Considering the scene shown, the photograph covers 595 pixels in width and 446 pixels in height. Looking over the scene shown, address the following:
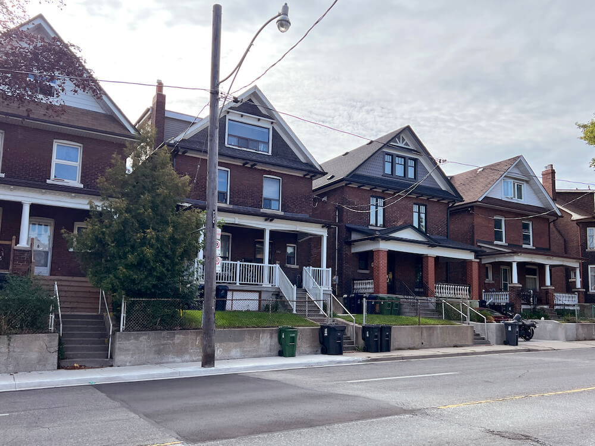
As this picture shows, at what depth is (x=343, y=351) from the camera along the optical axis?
19.1 metres

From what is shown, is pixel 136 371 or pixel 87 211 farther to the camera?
pixel 87 211

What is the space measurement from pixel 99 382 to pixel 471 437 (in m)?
8.95

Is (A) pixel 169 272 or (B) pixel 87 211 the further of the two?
(B) pixel 87 211

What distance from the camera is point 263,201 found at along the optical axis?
2680 cm

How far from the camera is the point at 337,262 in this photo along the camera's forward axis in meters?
28.9

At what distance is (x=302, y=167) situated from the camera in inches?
1083

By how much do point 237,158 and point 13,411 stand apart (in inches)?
688

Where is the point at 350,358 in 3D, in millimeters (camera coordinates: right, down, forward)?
(1689, 4341, 17594)

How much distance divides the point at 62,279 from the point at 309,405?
554 inches

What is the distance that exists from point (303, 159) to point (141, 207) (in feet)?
43.7

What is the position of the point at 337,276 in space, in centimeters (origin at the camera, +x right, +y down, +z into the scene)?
(203, 276, 2816)

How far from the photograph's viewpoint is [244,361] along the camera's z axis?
16422mm

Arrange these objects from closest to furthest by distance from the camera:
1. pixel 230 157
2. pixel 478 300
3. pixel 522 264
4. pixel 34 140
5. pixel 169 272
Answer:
pixel 169 272 → pixel 34 140 → pixel 230 157 → pixel 478 300 → pixel 522 264

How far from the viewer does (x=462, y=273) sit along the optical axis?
33.1m

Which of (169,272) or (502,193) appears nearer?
(169,272)

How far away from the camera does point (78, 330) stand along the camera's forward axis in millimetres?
16859

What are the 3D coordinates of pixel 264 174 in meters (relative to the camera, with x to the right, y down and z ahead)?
(-1.61, -2.36, 26.75)

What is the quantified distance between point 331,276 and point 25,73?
49.8 feet

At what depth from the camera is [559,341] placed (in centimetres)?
2631

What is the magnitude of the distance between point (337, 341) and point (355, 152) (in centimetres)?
1761

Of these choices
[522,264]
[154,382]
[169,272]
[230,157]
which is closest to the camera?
[154,382]

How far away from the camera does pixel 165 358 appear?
16.0 metres
